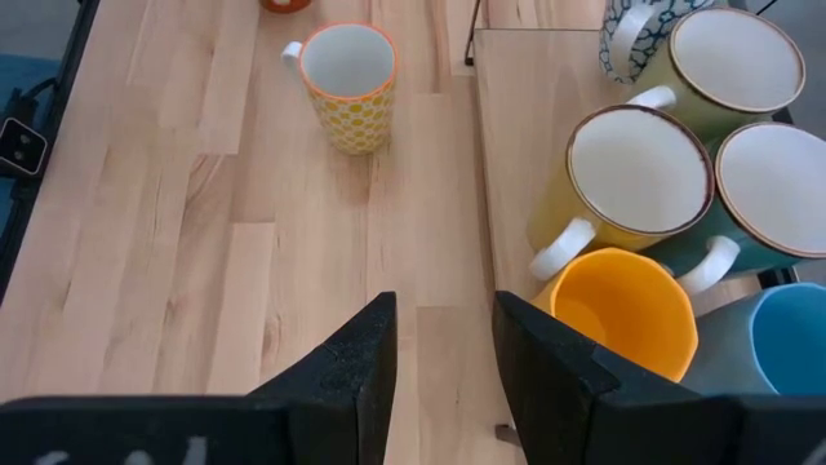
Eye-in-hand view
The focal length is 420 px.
Judging from the image, the yellow-patterned mug @ column 345, row 60 is about 12 cm long.
The 3D distance between the orange-yellow mug @ column 612, row 296 and the yellow-patterned mug @ column 345, row 60 comes to 31 cm.
Measured across, the yellow-patterned mug @ column 345, row 60 comes to 8 cm.
The yellow-patterned mug @ column 345, row 60 is at a depth of 39 cm.
